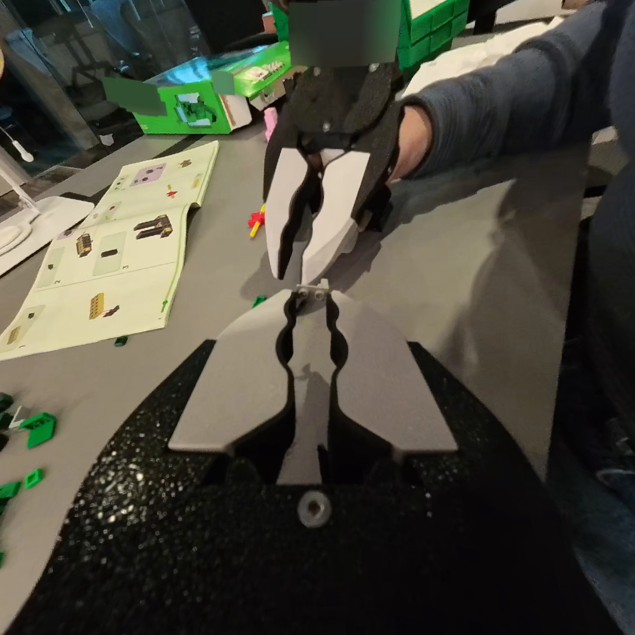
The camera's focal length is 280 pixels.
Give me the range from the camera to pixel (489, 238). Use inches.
9.0 in
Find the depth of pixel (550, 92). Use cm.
24.0 cm
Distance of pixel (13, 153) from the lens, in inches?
109.0 in
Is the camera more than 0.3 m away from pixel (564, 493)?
No
